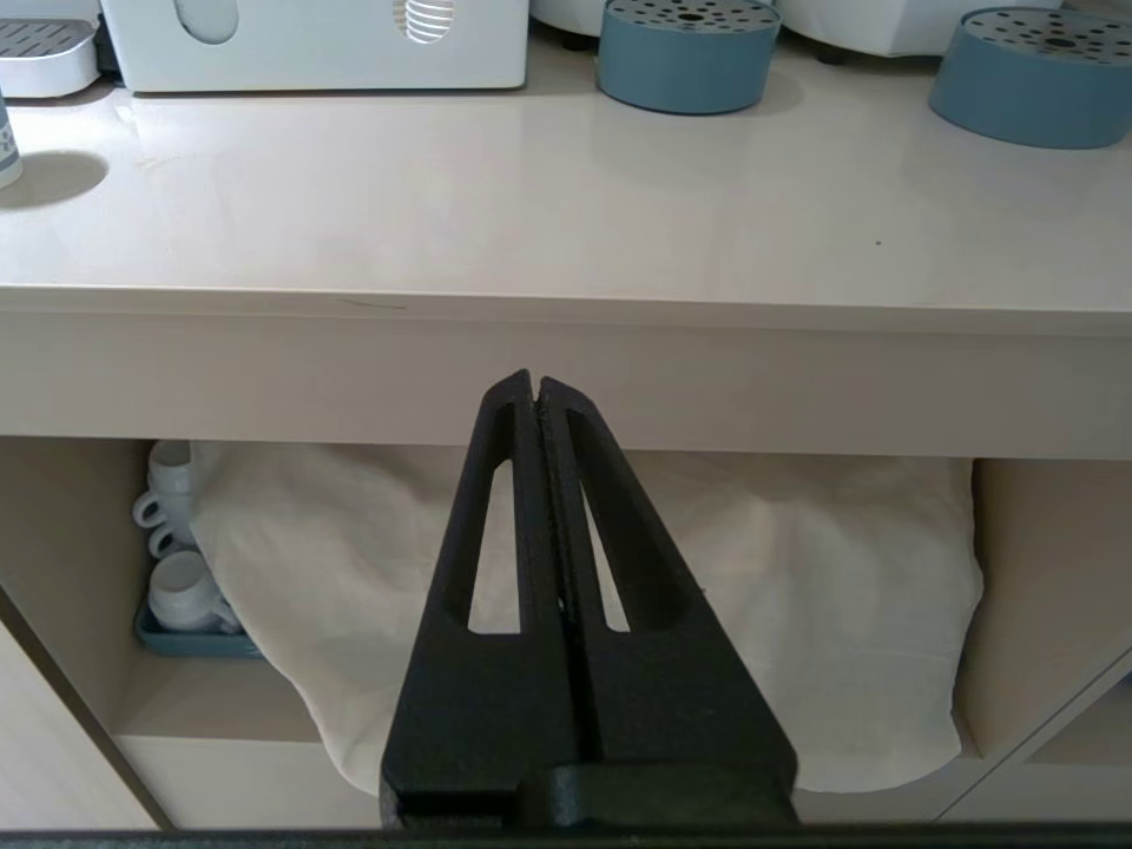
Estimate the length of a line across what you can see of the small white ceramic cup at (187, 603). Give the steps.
Physical size ≈ 7.7 cm
Opposite edges: (162, 559), (202, 630)
Size in pixels = sqrt((202 - 162)^2 + (630 - 559)^2) = 81 px
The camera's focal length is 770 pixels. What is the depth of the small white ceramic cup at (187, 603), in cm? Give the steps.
Depth = focal length * physical size / size in pixels = 770 * 7.7 / 81 = 73.2 cm
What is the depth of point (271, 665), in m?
0.670
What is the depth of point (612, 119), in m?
0.500
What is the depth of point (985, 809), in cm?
73.9
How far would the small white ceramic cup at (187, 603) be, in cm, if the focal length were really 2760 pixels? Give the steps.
Depth = focal length * physical size / size in pixels = 2760 * 7.7 / 81 = 262.4 cm
